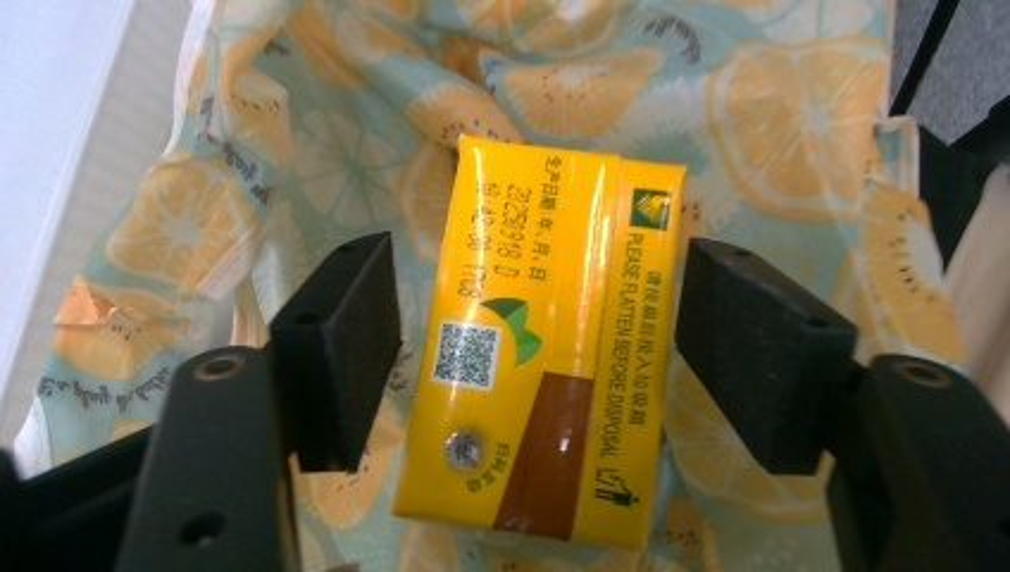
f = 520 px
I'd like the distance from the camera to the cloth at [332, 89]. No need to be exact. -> 0.14 m
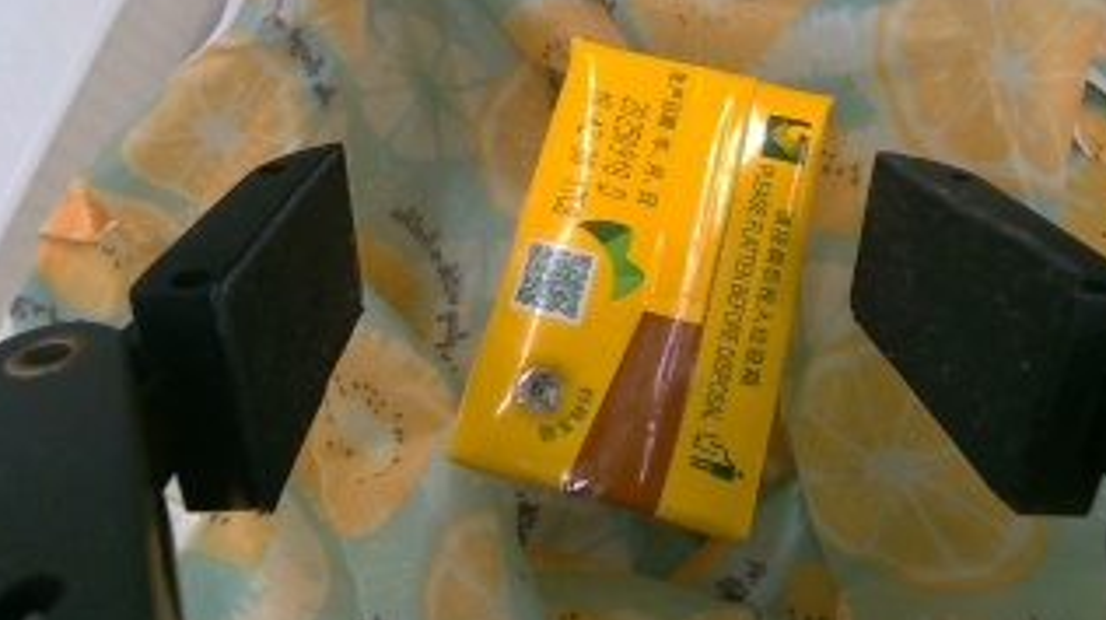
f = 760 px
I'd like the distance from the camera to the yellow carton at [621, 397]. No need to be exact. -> 0.10 m
